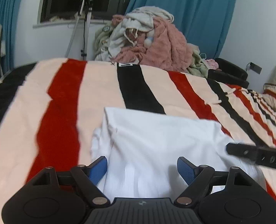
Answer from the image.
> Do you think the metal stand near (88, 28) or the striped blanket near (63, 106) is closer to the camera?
Going with the striped blanket.
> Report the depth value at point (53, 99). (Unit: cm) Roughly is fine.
It's 28 centimeters away.
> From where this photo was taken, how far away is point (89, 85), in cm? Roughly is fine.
Depth: 37 centimeters.
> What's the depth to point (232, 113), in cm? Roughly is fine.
It's about 47 centimeters away.
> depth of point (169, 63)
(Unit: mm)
1089 millimeters, roughly.
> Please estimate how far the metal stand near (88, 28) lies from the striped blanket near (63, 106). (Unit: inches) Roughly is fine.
I get 43 inches.
